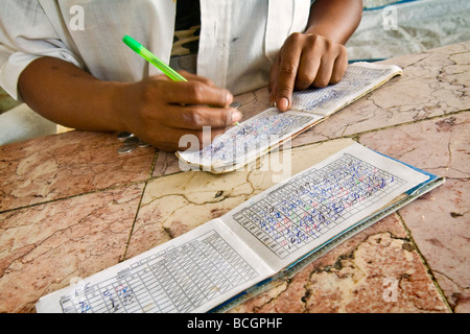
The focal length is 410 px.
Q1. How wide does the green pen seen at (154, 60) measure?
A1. 0.8 cm.

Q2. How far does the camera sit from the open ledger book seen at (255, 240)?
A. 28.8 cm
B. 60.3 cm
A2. A

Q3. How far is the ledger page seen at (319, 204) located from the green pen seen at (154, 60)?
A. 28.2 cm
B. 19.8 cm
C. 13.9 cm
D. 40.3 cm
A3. B

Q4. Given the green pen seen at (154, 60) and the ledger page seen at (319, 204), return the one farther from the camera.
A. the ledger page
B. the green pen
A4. B

